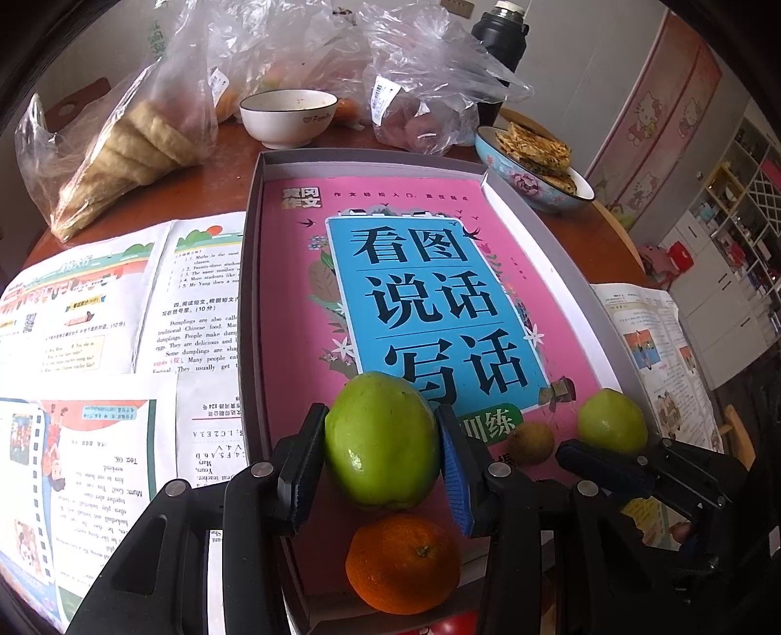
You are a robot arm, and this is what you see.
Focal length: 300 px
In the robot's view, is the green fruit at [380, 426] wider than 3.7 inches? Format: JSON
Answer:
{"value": false}
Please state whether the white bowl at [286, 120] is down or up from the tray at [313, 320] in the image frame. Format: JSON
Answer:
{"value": "up"}
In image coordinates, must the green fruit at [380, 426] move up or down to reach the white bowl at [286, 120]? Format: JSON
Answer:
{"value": "up"}
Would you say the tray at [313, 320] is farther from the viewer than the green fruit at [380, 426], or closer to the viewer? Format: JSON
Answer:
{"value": "farther"}
